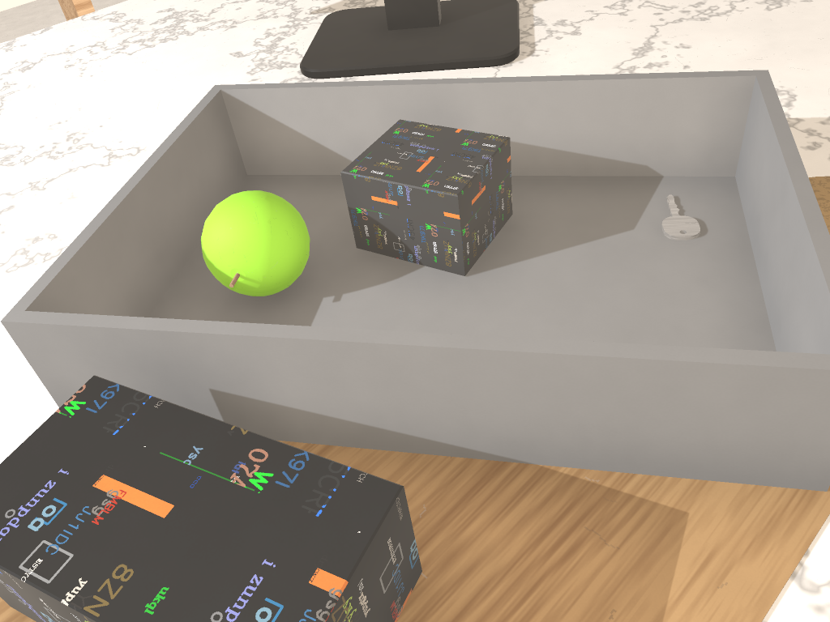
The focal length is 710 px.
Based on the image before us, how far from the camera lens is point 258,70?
0.742 m

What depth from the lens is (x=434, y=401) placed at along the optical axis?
32.0cm

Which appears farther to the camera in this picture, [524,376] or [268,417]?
[268,417]

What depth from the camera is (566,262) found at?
441 mm

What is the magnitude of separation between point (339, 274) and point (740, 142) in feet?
0.915

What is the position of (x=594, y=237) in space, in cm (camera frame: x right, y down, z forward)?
(11.5, -4.7, 45.7)

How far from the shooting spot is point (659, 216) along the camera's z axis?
46.6 centimetres

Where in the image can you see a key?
[679, 223]

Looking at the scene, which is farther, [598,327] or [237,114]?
[237,114]

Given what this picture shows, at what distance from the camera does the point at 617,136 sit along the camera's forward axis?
48.7 centimetres

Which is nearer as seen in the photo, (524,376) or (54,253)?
(524,376)

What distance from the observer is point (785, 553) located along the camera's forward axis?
291mm

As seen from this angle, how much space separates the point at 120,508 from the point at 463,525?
0.468 ft

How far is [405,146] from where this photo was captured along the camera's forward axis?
17.81 inches

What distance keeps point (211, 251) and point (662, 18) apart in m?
0.545

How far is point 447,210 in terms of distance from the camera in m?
0.415

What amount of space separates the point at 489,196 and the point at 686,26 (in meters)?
0.396

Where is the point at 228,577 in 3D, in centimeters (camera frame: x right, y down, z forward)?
(-6.3, 9.0, 24.1)

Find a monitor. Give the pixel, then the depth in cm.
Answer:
(414,38), 73.2 cm
